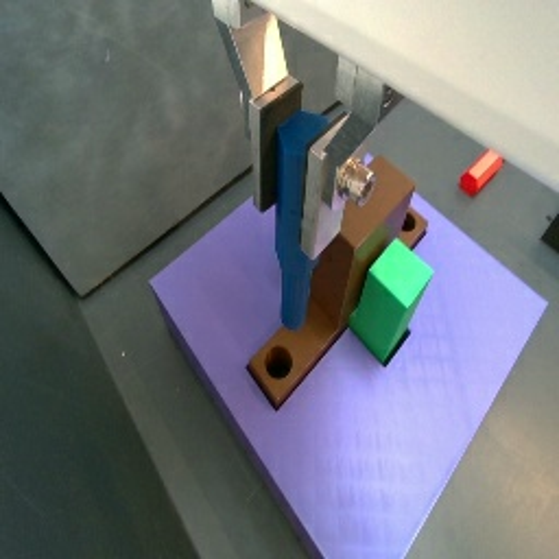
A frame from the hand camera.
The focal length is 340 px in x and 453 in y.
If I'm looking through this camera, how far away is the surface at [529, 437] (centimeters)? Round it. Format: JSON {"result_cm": 28}
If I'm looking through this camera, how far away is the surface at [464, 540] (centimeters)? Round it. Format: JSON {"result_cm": 25}
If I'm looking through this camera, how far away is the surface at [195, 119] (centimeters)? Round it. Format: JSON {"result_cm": 38}
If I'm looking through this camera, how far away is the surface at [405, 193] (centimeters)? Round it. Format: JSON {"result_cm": 21}
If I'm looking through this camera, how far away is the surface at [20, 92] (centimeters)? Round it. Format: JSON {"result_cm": 30}
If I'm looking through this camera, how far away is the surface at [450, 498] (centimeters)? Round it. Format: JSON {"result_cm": 26}
